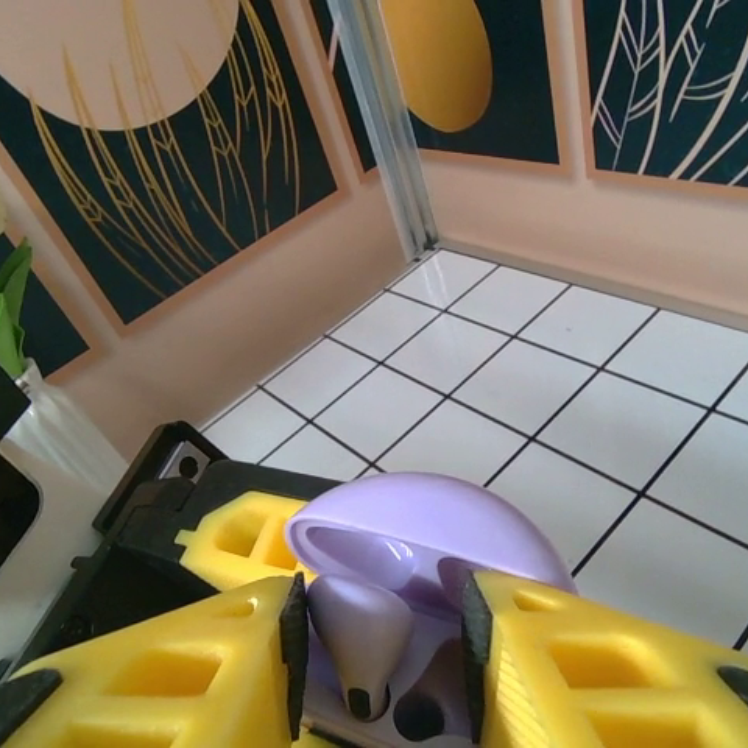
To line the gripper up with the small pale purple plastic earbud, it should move 0.3 centimeters to the left and 0.7 centimeters down.
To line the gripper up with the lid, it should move 0.3 centimeters to the right and 1.2 centimeters up.
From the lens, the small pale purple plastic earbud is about 9.8 centimeters away.
